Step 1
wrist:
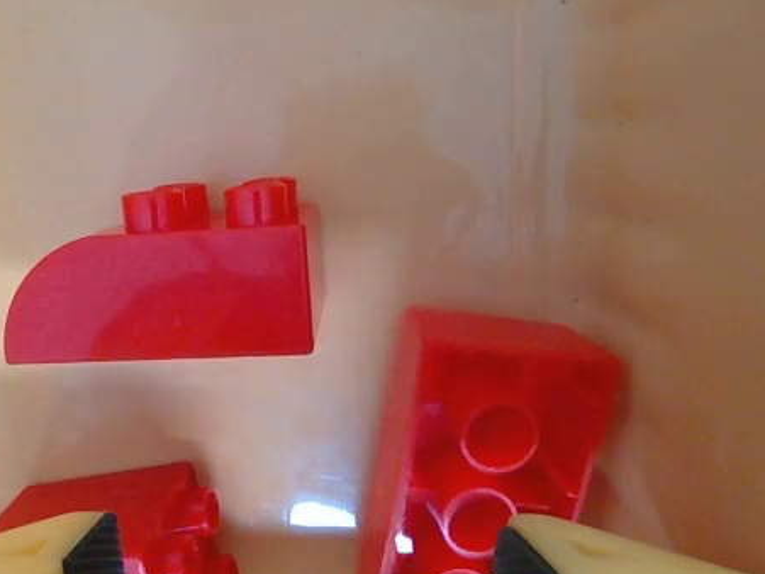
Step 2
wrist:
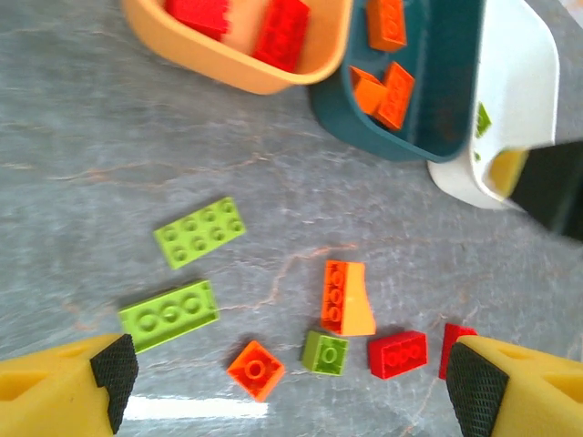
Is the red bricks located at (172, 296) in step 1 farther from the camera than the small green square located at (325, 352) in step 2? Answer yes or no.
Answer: No
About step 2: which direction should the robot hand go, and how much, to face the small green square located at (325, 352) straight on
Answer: Right 3.0 centimetres, then down 16.5 centimetres
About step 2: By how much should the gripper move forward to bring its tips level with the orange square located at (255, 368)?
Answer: 13.1 centimetres
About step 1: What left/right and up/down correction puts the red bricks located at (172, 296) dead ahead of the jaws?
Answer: Left 2.0 centimetres, then up 2.9 centimetres
